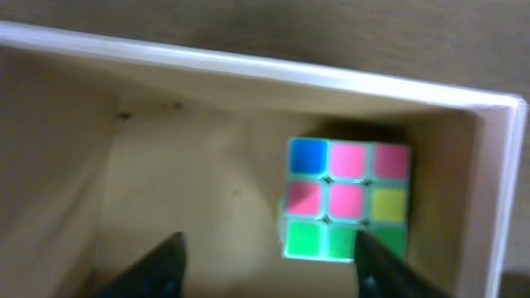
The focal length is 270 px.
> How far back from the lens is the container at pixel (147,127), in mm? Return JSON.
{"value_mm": 187}
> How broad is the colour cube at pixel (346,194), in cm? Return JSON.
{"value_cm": 5.5}
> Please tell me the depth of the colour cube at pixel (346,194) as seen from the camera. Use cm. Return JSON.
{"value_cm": 12.2}
